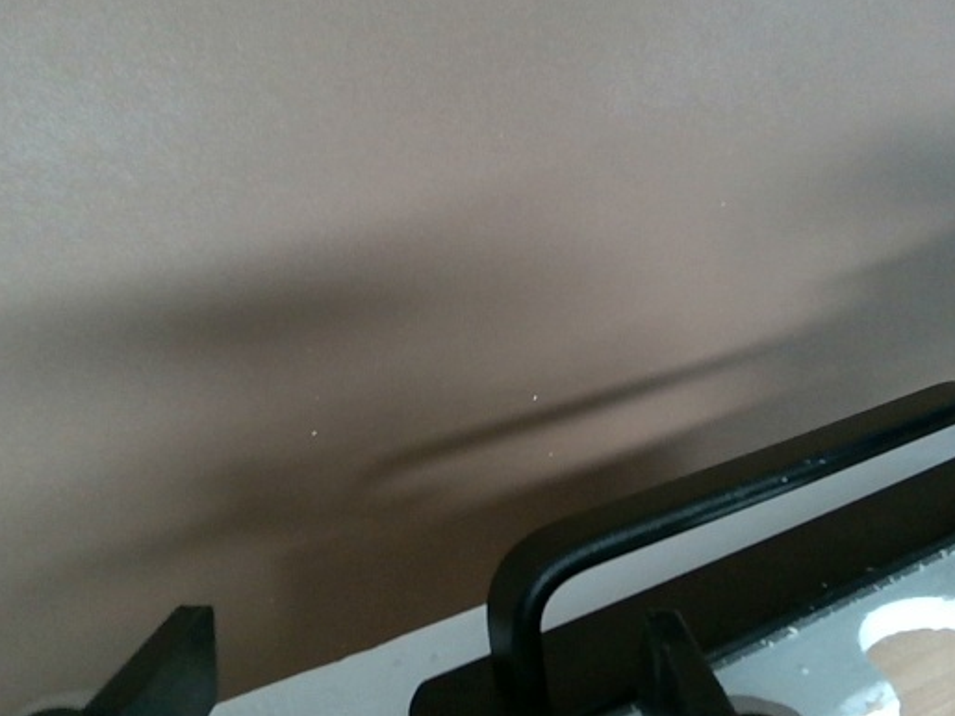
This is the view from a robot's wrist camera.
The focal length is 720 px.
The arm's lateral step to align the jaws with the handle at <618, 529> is 43 mm right.
